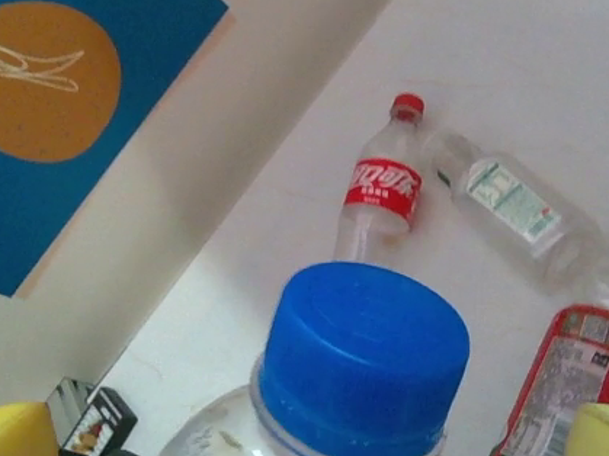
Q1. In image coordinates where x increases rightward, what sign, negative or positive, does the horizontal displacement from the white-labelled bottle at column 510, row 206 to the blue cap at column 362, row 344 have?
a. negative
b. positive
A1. a. negative

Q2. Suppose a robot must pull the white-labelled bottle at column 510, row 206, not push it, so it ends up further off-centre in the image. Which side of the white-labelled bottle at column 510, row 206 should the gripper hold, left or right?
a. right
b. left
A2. a. right

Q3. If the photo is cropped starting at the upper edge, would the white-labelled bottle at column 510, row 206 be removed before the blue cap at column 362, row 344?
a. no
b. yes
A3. b. yes

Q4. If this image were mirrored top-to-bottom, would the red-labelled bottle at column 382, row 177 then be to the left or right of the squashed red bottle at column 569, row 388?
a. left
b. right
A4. a. left

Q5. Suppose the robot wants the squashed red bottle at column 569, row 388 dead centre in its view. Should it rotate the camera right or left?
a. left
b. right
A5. b. right

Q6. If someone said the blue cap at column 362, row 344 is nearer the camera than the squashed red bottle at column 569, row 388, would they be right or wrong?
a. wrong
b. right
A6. b. right

